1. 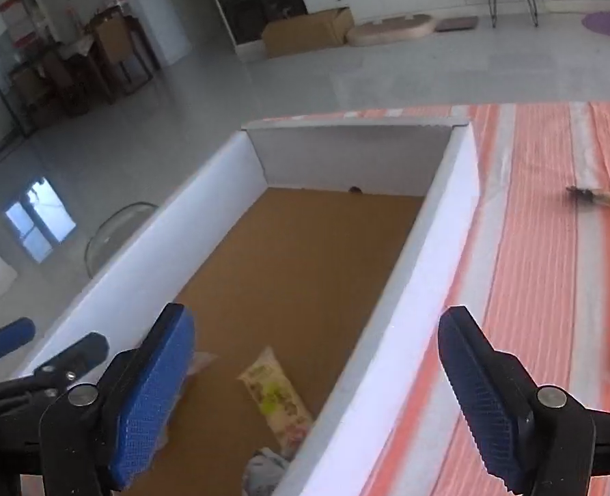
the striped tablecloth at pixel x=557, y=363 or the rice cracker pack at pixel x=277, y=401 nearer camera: the striped tablecloth
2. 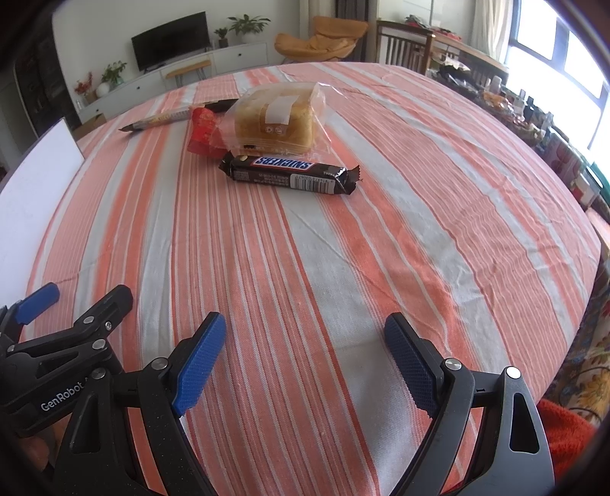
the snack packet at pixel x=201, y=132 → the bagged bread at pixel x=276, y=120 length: 81 millimeters
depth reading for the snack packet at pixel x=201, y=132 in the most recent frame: 190 millimeters
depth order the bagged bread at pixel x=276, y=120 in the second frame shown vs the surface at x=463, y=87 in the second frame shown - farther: the surface at x=463, y=87 in the second frame shown
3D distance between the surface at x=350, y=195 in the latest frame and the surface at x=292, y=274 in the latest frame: 77 millimeters
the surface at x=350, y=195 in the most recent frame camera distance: 169 millimeters
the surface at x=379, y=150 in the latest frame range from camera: 204 millimeters
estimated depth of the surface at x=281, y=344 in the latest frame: 112 millimeters
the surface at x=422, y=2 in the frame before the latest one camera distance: 2352 millimeters
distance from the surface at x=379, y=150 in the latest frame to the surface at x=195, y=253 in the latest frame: 186 millimeters
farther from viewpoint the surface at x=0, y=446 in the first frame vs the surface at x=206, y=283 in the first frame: the surface at x=206, y=283 in the first frame
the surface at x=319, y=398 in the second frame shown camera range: 96 millimeters
